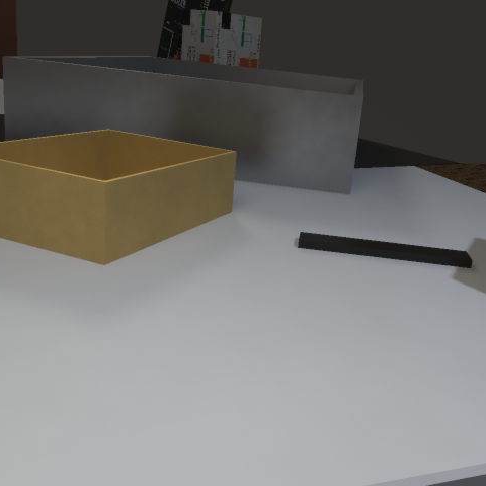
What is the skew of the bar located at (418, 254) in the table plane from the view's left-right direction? Roughly 8 deg.
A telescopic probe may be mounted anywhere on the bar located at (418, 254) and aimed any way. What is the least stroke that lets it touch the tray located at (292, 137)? Roughly 13.8 cm.
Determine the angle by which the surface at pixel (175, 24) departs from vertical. Roughly 1 deg.
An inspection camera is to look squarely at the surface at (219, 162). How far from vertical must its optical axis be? Roughly 90 deg.
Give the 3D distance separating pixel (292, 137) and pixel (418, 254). Roughly 18.2 cm.
